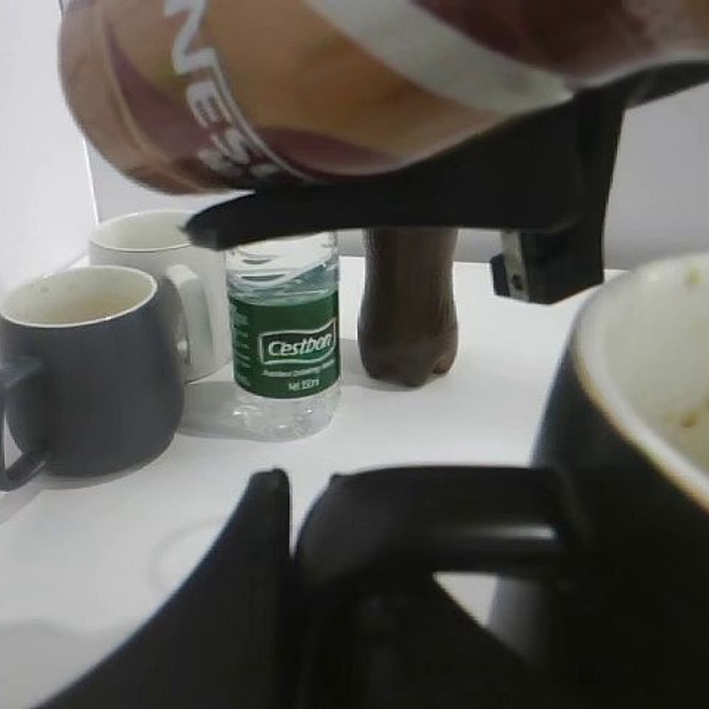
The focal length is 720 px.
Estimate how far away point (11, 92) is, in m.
0.556
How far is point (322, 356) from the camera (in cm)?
37.2
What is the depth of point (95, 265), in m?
0.423
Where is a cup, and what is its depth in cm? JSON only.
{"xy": [87, 384], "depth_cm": 33.7}
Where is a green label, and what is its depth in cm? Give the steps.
Location: (284, 343)
Edge pixels: (233, 349), (337, 344)
Span in the image = sqrt((337 - 233)**2 + (349 - 344)**2) = 104 px
True span ~ 5.4 cm
Depth = focal length * true span / span in the image = 720 * 5.4 / 104 = 37.4 cm
